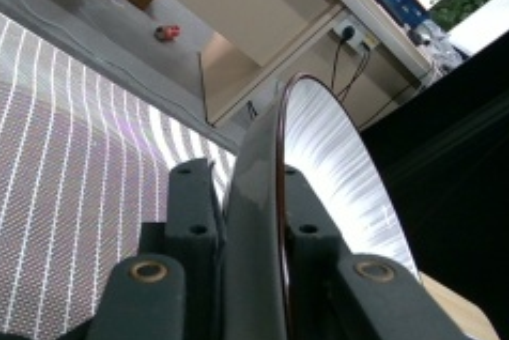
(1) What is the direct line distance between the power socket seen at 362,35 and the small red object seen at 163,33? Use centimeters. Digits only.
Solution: 86.2
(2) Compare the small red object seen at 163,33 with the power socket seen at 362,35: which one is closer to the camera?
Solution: power socket
